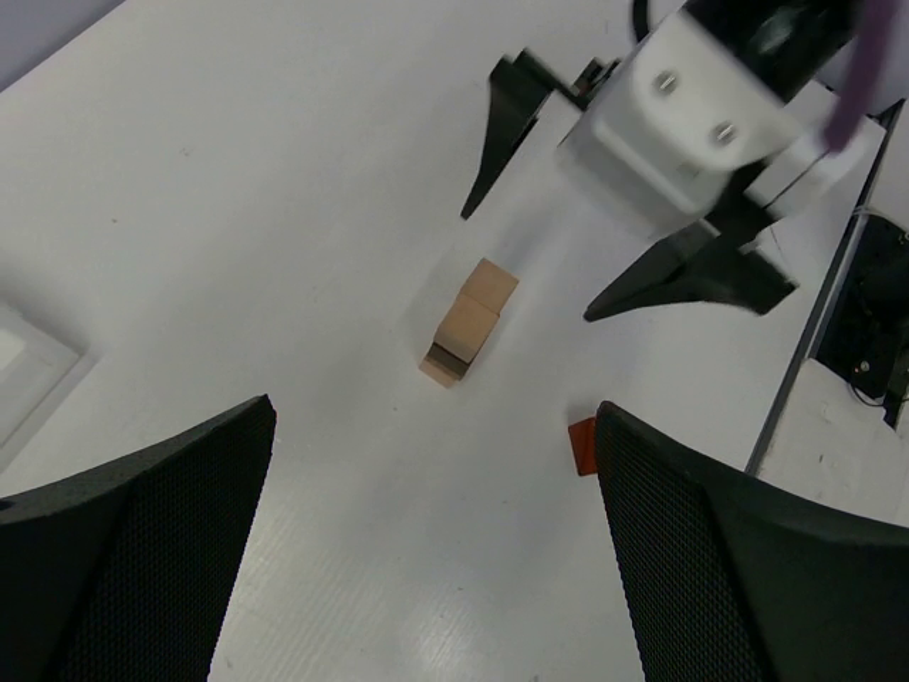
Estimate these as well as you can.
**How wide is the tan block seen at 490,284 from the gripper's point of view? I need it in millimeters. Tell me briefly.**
The real-world width of the tan block seen at 490,284 is close to 29 mm.

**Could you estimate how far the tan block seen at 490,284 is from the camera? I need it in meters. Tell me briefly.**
Along the camera's viewing axis, the tan block seen at 490,284 is 0.372 m out.

